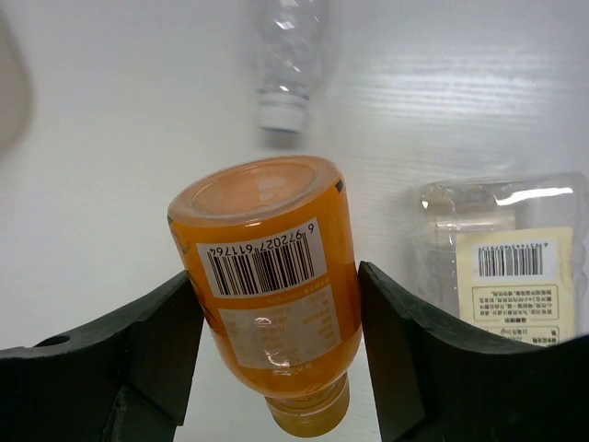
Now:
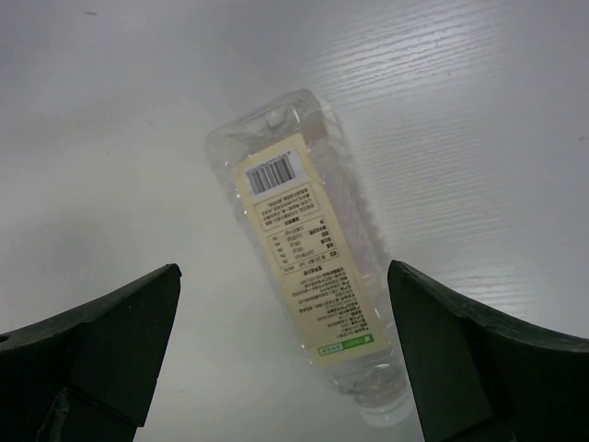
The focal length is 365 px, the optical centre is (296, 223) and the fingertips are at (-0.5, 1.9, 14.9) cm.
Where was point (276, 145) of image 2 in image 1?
[534, 230]
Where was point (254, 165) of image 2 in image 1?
[493, 243]
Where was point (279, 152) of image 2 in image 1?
[533, 239]
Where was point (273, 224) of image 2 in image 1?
[490, 316]
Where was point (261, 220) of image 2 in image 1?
[476, 307]
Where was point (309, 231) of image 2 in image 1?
[533, 338]
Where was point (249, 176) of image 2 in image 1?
[481, 253]
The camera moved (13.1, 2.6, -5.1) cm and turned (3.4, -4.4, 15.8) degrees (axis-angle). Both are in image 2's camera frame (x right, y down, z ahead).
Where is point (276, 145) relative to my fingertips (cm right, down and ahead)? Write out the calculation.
Match in image 1: (534, 230)
Lens distortion: small
Corrected for the turn = (534, 230) rotated by (-3.4, 4.4, -15.8) degrees = (571, 180)
Shift in x = 571 - 276 = 295 px
Pixels from centre = 571 - 296 = 275 px
Depth = (focal length * move right - pixels from centre * move ahead) / shift = (365 * 13.1 - 275 * (-5.1)) / 295 = (4781.5 - (-1402.5)) / 295 = 6184 / 295 = 21.0 cm
Right of the camera = (x - centre x) * depth / focal length = (276 - 296) * 21.0 / 365 = -1.2 cm
Down from the camera = (y - centre y) * depth / focal length = (145 - 223) * 21.0 / 365 = -4.5 cm
Offset = (right, down, depth) - fingertips = (-1.2, -4.5, 21.0) - (-0.5, 1.9, 14.9) = (-0.7, -6.4, 6.1) cm
Between the fingers? no
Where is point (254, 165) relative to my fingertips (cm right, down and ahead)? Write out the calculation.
Match in image 1: (493, 243)
Lens distortion: small
Corrected for the turn = (493, 243) rotated by (-3.4, 4.4, -15.8) degrees = (532, 205)
Shift in x = 532 - 254 = 278 px
Pixels from centre = 532 - 296 = 236 px
Depth = (focal length * move right - pixels from centre * move ahead) / shift = (365 * 13.1 - 236 * (-5.1)) / 278 = (4781.5 - (-1203.6)) / 278 = 5985.1 / 278 = 21.5 cm
Right of the camera = (x - centre x) * depth / focal length = (254 - 296) * 21.5 / 365 = -2.5 cm
Down from the camera = (y - centre y) * depth / focal length = (165 - 223) * 21.5 / 365 = -3.4 cm
Offset = (right, down, depth) - fingertips = (-2.5, -3.4, 21.5) - (-0.5, 1.9, 14.9) = (-2.0, -5.3, 6.6) cm
Between the fingers? no
